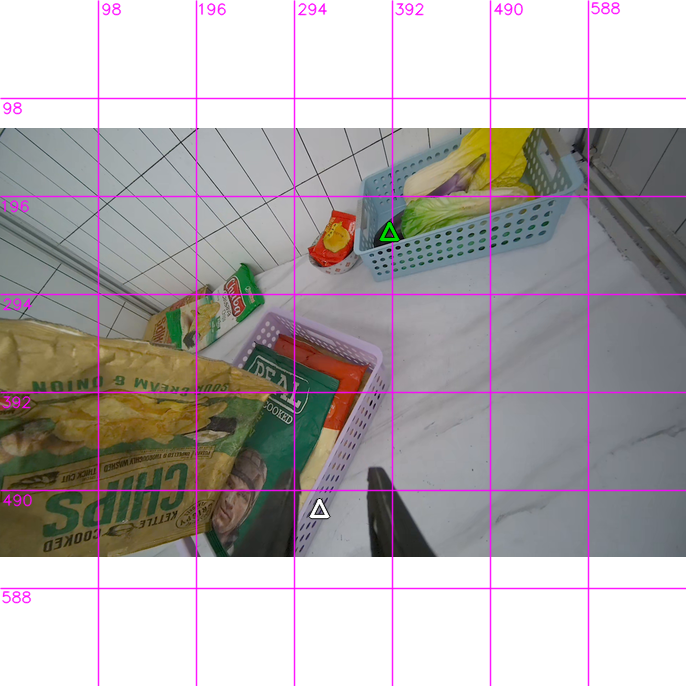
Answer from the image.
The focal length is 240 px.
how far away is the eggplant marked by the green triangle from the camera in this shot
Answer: approximately 45.3 centimeters
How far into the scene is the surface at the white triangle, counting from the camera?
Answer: approximately 29.8 centimeters
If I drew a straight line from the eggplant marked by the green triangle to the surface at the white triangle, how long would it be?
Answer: approximately 42.9 centimeters
